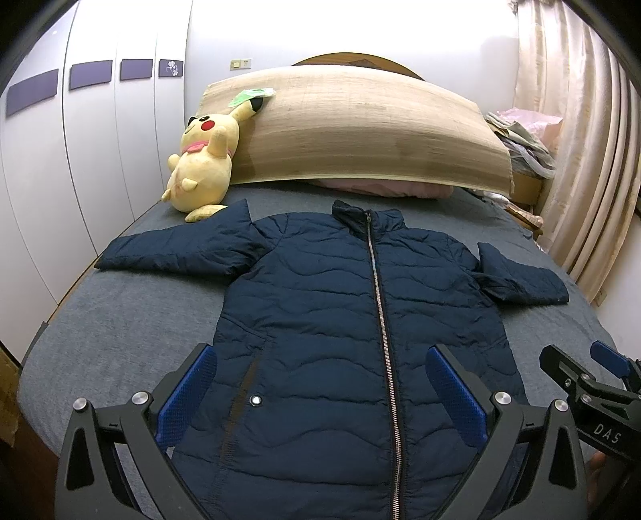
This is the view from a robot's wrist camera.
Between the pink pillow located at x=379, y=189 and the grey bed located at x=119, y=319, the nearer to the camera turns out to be the grey bed.
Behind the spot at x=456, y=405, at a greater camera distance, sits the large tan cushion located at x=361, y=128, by 0.552 meters.
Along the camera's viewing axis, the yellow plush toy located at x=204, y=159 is 0.522 meters out.
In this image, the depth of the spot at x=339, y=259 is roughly 0.430 meters.
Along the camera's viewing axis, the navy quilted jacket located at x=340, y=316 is 0.327 meters out.
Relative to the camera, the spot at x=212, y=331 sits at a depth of 0.305 meters.
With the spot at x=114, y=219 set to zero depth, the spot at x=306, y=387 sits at -0.804 meters.
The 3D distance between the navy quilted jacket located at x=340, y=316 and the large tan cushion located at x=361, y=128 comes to 0.578 meters.
